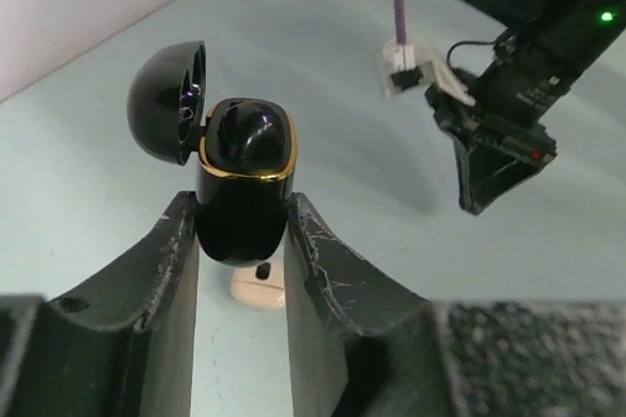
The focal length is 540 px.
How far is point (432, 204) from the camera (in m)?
0.53
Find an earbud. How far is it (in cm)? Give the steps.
Position in the image: (243, 142)
Endpoints: (164, 50), (280, 240)
Size in pixels = √((280 - 164)² + (240 - 50)²) = 223 px
Physical size ≈ 5.2 cm
Depth = focal length × physical size / size in pixels = 540 × 5.2 / 223 = 12.6 cm
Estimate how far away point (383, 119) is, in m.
0.60
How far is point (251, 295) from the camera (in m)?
0.46
